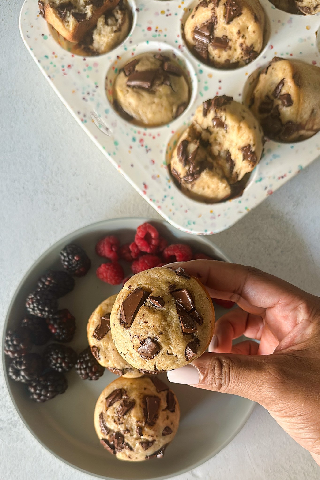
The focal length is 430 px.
### the raspberry at pixel (x=147, y=238) how wide
Answer in centimeters. Use a full sentence.
The true width of the raspberry at pixel (x=147, y=238) is 2.0 cm.

### Give me the width of the chocolate chunk muffin at pixel (x=217, y=148), please. Answer in centimeters. Use a full sentence.
The real-world width of the chocolate chunk muffin at pixel (x=217, y=148) is close to 6.4 cm.

### Find the distance between the chocolate chunk muffin at pixel (x=217, y=148) and the raspberry at pixel (x=147, y=238). Answer in centimeters. Use a full sentence.
In the real scene, the chocolate chunk muffin at pixel (x=217, y=148) and the raspberry at pixel (x=147, y=238) are separated by 7.4 cm, point to point.

### From the image, estimate how long the chocolate chunk at pixel (x=132, y=306) really is. Answer in centimeters. Use a full sentence.
The longest visible dimension of the chocolate chunk at pixel (x=132, y=306) is 1.9 cm.

### length the blackberry at pixel (x=47, y=386) please
Answer in centimeters. Use a full sentence.
At full length, the blackberry at pixel (x=47, y=386) measures close to 2.6 cm.

### Can you tell how far the raspberry at pixel (x=147, y=238) is from the camera (centimeters)? Use a full sentence.
The distance between the lens and the raspberry at pixel (x=147, y=238) is 29.0 cm.

### distance camera the chocolate chunk muffin at pixel (x=217, y=148)
Answer in centimeters. Use a full sentence.
The range from the camera to the chocolate chunk muffin at pixel (x=217, y=148) is 27.1 cm.

